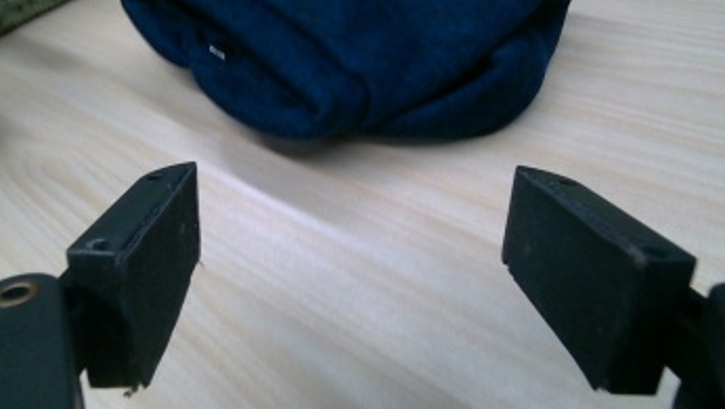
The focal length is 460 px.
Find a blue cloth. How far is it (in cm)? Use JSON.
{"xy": [355, 19], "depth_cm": 20.2}
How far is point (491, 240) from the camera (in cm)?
15.8
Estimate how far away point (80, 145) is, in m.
0.229
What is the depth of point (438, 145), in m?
0.195
